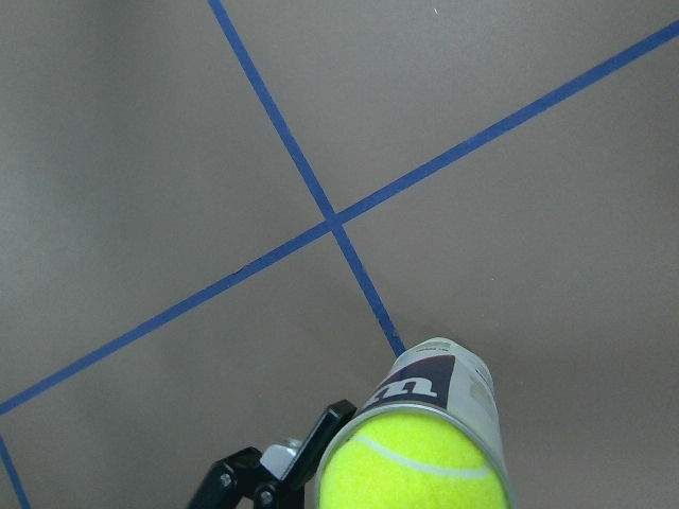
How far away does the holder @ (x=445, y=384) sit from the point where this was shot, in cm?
18 centimeters

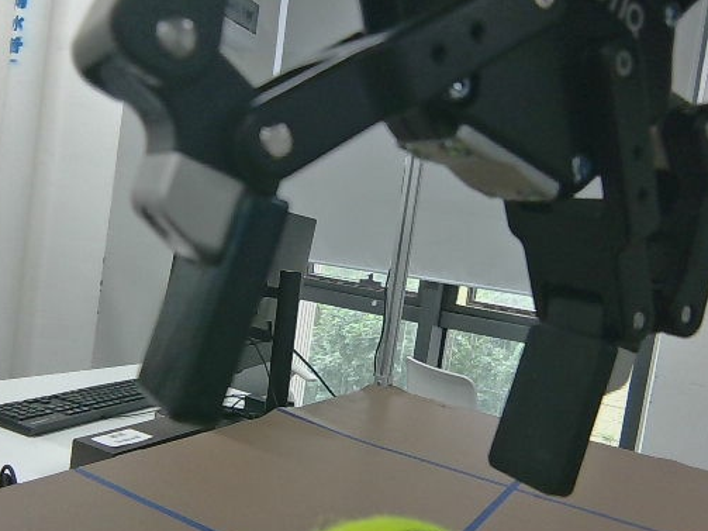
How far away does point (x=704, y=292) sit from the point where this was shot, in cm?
16 centimeters

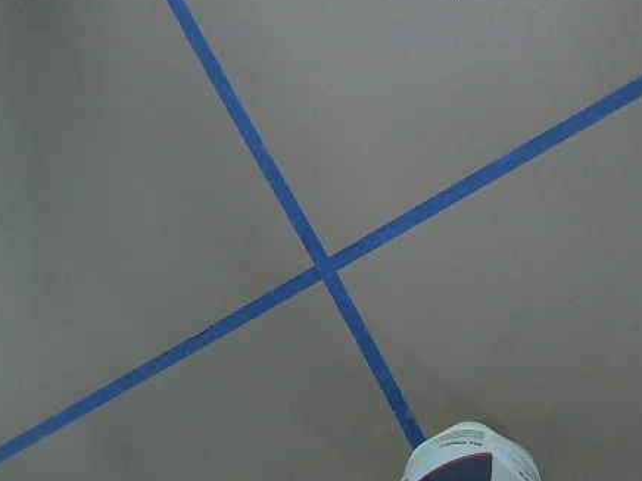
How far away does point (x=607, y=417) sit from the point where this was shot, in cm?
38 centimeters

